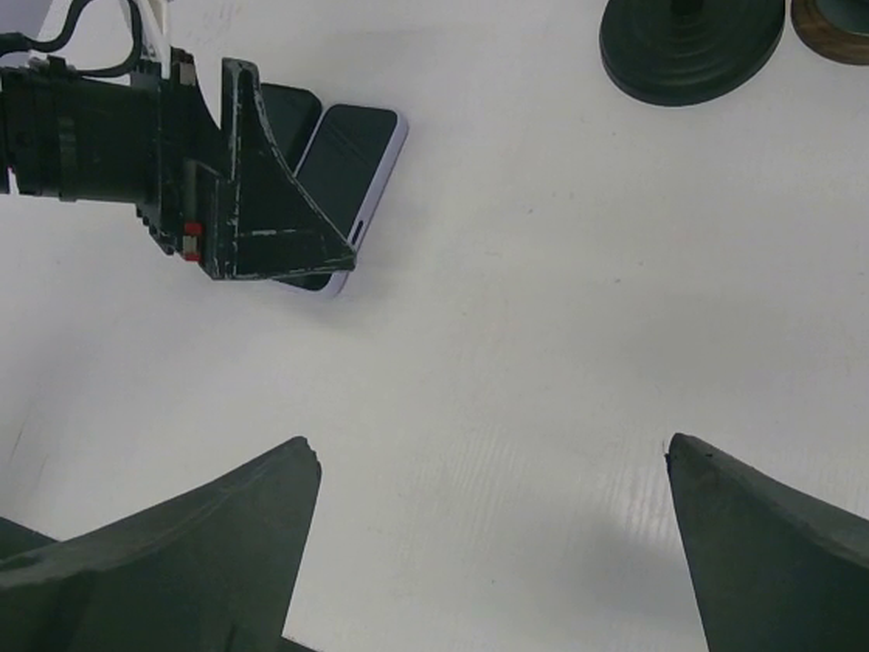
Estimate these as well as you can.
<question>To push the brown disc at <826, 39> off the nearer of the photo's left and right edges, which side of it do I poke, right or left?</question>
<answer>left</answer>
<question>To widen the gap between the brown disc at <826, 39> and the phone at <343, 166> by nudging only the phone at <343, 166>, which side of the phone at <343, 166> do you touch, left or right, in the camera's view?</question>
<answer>right</answer>
